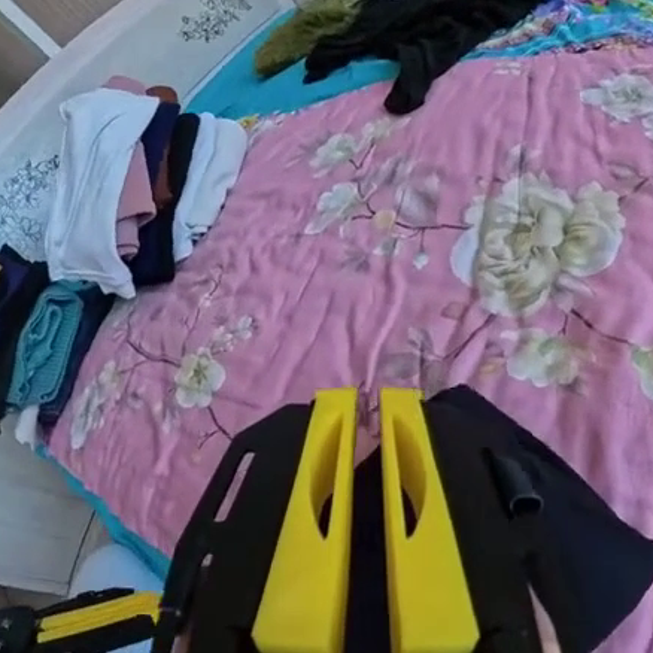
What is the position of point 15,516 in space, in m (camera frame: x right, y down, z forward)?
(-1.058, 0.579, 1.078)

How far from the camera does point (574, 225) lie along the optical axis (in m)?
0.33

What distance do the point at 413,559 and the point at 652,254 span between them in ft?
1.13

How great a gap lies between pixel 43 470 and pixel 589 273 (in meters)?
1.53

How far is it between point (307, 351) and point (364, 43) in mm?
731

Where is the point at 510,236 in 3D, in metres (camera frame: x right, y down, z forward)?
(0.175, -0.091, 0.375)

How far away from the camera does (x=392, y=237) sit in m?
0.46

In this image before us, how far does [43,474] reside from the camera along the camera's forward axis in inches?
45.40

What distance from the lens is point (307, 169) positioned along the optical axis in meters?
0.62

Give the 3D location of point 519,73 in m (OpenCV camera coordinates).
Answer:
(0.260, -0.369, 0.499)

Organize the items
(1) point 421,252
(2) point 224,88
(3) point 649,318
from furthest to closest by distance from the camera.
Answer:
(2) point 224,88 > (1) point 421,252 > (3) point 649,318

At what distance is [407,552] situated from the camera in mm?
65

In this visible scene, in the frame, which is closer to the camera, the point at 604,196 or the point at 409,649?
the point at 409,649

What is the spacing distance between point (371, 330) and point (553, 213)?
0.687 feet

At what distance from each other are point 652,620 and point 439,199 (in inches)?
17.19

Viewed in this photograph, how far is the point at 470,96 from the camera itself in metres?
0.52

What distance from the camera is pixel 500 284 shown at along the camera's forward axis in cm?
35.2

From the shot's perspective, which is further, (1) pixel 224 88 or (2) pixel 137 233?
(1) pixel 224 88

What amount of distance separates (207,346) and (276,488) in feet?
1.46

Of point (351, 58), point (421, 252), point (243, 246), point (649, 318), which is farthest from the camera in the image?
point (351, 58)

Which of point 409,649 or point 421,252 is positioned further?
point 421,252

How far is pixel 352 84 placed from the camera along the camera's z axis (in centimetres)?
74.5

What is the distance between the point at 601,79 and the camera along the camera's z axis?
0.41m
